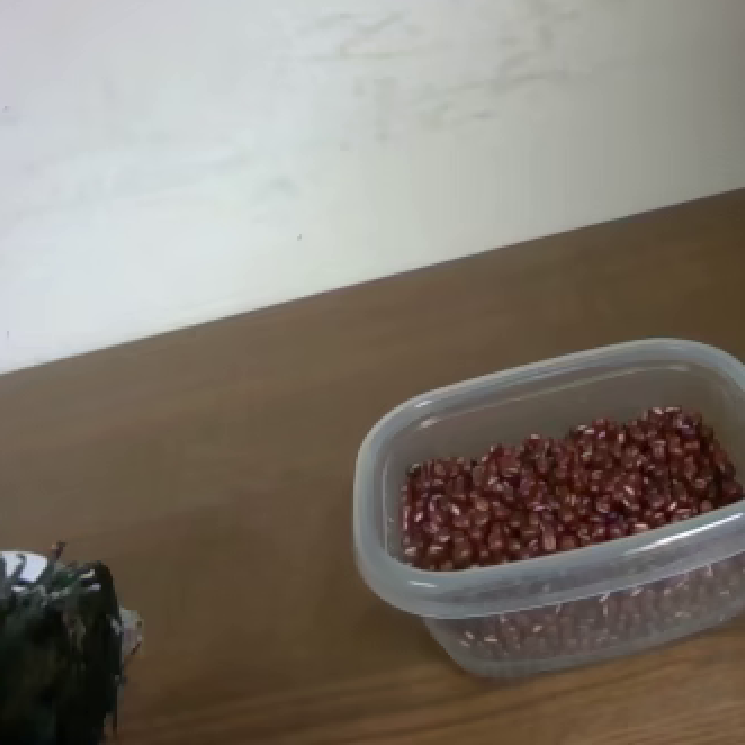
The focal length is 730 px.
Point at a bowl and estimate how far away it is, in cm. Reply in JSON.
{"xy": [577, 608], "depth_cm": 24.7}
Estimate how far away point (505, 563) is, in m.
0.235
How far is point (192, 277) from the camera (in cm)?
61.2
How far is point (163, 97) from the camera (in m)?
0.547
